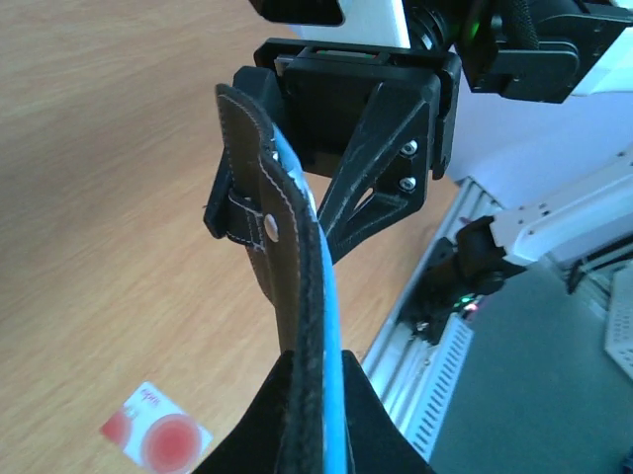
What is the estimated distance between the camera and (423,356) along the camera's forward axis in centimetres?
52.8

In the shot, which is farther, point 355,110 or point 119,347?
point 119,347

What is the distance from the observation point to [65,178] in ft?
1.40

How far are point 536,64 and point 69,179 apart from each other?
1.477 ft

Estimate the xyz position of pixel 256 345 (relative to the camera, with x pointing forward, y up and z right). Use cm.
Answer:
(43.4, -12.5, -6.4)

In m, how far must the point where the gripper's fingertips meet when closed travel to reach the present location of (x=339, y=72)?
0.12

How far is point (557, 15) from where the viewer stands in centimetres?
20.1

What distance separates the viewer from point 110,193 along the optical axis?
441mm

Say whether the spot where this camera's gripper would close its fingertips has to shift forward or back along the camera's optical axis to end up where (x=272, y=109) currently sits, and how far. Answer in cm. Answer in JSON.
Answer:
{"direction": "forward", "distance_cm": 7.7}

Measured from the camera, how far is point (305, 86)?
177mm

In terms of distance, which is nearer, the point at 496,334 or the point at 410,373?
the point at 410,373

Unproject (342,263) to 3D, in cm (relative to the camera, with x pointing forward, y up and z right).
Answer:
(54.5, -4.1, 4.1)

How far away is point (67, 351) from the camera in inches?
13.80

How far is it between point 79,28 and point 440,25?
0.54 m

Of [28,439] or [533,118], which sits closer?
[28,439]

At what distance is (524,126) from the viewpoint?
2.284 feet

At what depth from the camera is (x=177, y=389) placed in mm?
377

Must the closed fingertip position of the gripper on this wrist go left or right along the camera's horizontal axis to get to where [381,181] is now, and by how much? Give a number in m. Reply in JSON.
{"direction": "right", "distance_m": 0.031}

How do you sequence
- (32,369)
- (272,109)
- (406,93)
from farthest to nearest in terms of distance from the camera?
(32,369) → (272,109) → (406,93)

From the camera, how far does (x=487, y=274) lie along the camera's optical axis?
492 mm

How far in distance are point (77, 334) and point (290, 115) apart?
312 mm

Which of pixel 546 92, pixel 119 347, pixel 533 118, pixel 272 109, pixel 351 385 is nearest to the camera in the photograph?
pixel 351 385

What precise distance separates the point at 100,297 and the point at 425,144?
356 mm

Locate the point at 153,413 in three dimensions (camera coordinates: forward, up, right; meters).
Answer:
(0.358, -0.167, -0.149)

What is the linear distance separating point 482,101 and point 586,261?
37.9 centimetres

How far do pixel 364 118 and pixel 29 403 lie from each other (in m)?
0.36

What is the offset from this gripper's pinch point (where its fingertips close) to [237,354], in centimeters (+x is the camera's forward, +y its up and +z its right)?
(32.4, -9.6, -8.3)
